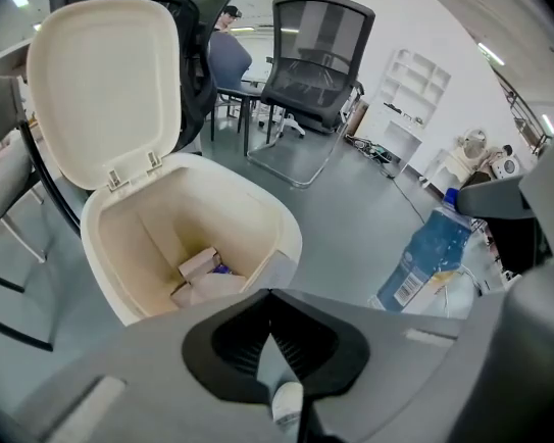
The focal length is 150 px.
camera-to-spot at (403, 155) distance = 222.7 centimeters
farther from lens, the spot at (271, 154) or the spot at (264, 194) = The spot at (271, 154)
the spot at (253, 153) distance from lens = 108.3 centimeters
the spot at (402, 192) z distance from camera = 149.6 centimeters
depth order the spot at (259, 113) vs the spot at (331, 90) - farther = The spot at (259, 113)
